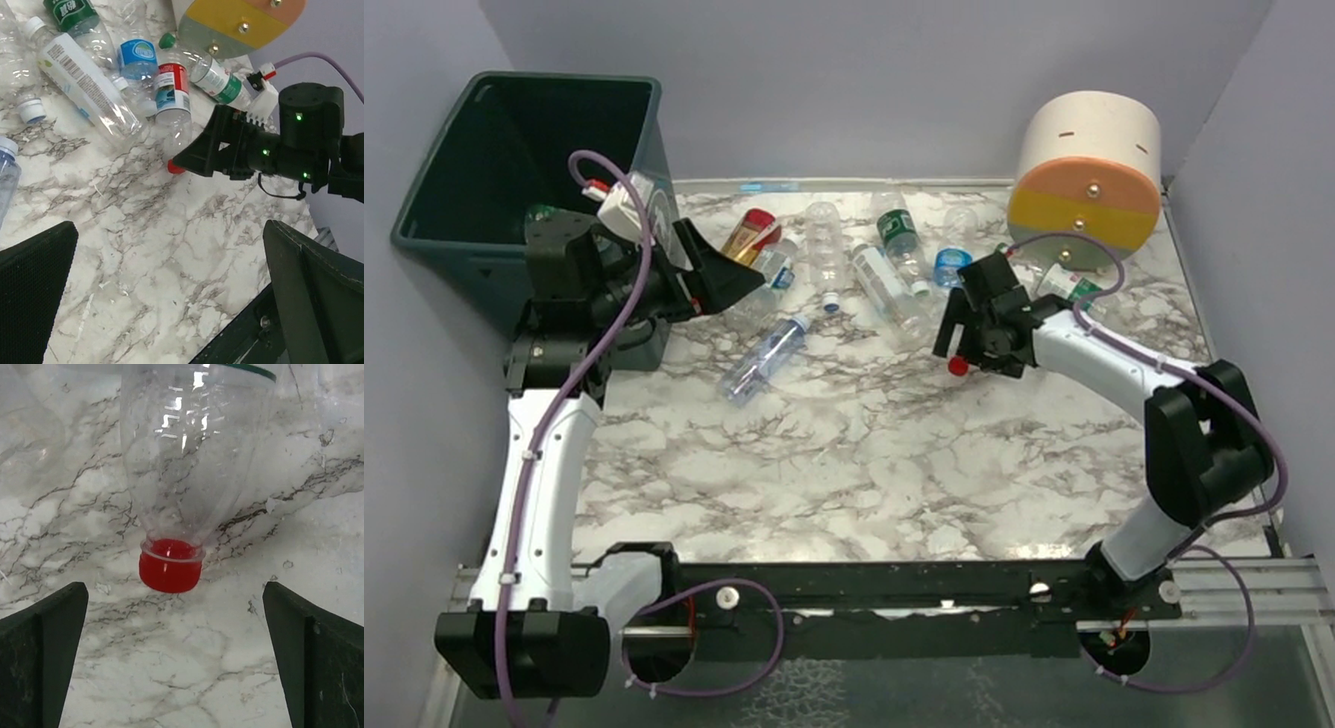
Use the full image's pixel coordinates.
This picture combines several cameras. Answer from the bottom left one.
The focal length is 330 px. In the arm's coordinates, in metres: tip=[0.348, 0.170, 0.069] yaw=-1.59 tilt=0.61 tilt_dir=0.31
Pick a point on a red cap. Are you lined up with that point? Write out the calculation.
Red cap: pixel (171, 565)
Going straight down, the gripper lands at: (178, 580)
Offset right in the image ≈ -0.003 m
Offset up in the image ≈ 0.008 m
Image right, in the arm's axes = (cos(yaw), sin(yaw)) = (cos(-1.59), sin(-1.59)) = (-0.019, -1.000)
Image up, in the arm's axes = (-sin(yaw), cos(yaw)) = (1.000, -0.019)
Move = offset right · image right + offset up · image up = -0.003 · (-0.019, -1.000) + 0.008 · (1.000, -0.019) = (0.008, 0.003) m
Target = tip + move = (0.348, 0.170) + (0.008, 0.003) = (0.356, 0.173) m
Length of the move = √(0.008² + 0.003²) = 0.009 m
Lined up (within 0.02 m)? 0.009 < 0.02, so yes
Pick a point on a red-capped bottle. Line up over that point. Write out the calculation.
Red-capped bottle: pixel (190, 439)
Going straight down, the gripper lands at: (178, 580)
Offset right in the image ≈ -0.002 m
Offset up in the image ≈ 0.065 m
Image right, in the arm's axes = (cos(yaw), sin(yaw)) = (cos(-1.59), sin(-1.59)) = (-0.019, -1.000)
Image up, in the arm's axes = (-sin(yaw), cos(yaw)) = (1.000, -0.019)
Move = offset right · image right + offset up · image up = -0.002 · (-0.019, -1.000) + 0.065 · (1.000, -0.019) = (0.065, 0.001) m
Target = tip + move = (0.348, 0.170) + (0.065, 0.001) = (0.413, 0.171) m
Length of the move = √(0.065² + 0.001²) = 0.065 m
Lined up before the move (within 0.02 m)? 0.065 ≥ 0.02, so no
